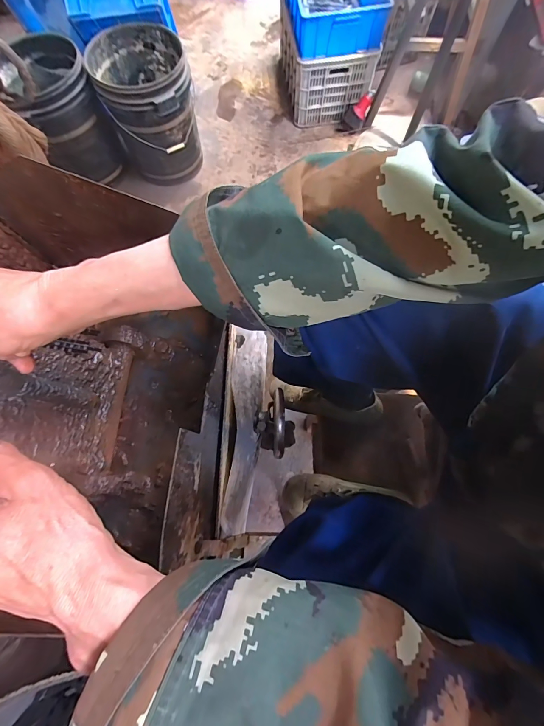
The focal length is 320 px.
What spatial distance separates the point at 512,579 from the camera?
273 millimetres

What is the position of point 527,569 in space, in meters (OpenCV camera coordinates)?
(0.219, 0.177, 0.275)

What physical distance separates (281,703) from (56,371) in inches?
14.57

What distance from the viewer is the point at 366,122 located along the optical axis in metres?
1.636

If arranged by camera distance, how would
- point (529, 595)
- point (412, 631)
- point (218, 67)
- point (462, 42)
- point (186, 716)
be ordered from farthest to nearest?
point (218, 67)
point (462, 42)
point (529, 595)
point (412, 631)
point (186, 716)

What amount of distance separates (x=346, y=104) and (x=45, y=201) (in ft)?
5.791

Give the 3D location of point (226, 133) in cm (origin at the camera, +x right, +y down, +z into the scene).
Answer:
(-23.8, -120.9, 168.8)

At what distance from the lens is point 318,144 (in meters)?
1.651

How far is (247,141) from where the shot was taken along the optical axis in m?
1.669

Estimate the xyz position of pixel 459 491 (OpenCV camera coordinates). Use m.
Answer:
(0.180, 0.123, 0.308)

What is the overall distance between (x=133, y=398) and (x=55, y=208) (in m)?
0.267

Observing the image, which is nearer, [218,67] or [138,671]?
[138,671]

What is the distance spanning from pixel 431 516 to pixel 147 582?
26.3cm

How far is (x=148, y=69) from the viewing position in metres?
1.388

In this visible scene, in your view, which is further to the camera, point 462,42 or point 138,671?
point 462,42

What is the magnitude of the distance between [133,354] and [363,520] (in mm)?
382

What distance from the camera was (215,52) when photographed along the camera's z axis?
1.905 meters

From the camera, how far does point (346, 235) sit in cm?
20.4

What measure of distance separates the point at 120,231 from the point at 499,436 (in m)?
0.464

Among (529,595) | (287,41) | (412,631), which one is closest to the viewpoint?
(412,631)

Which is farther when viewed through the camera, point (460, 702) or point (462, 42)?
point (462, 42)

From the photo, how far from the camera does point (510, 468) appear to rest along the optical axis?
28.8 centimetres

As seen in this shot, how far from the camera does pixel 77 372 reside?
0.400m
